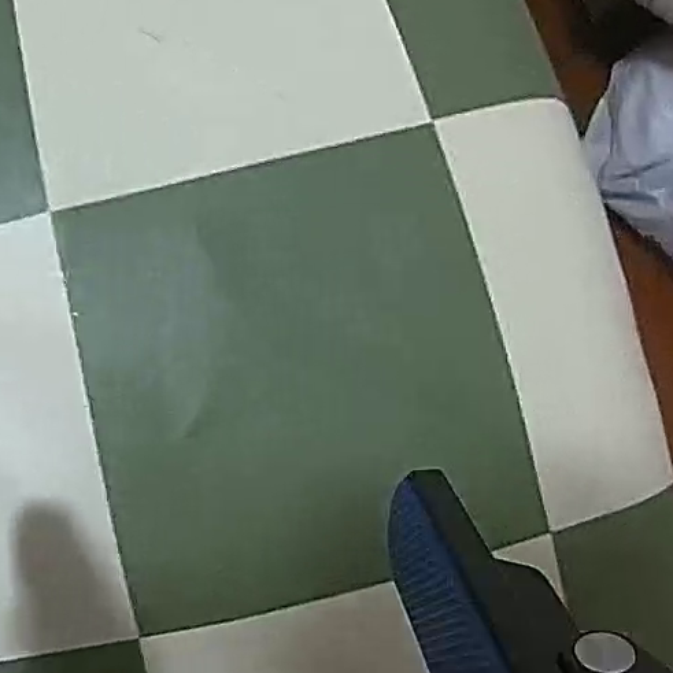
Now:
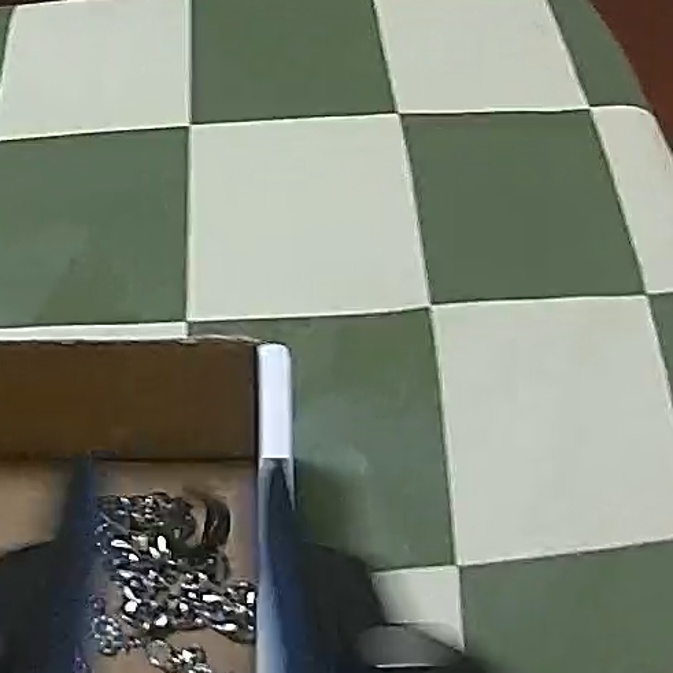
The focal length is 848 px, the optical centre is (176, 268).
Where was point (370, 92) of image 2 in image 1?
out of view
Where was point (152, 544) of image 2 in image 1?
out of view
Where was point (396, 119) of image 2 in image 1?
out of view
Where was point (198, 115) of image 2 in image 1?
out of view
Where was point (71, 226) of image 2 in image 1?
out of view
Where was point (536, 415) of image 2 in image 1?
out of view
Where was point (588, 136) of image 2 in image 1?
out of view
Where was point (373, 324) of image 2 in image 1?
out of view
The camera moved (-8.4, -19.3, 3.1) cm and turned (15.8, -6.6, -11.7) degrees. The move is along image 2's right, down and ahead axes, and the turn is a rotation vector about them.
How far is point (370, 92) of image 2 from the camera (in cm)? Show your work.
Match in image 1: out of view, so can't triangulate
Depth ≈ 31.0 cm
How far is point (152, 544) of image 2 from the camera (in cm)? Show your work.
Match in image 1: out of view, so can't triangulate
Depth ≈ 22.7 cm
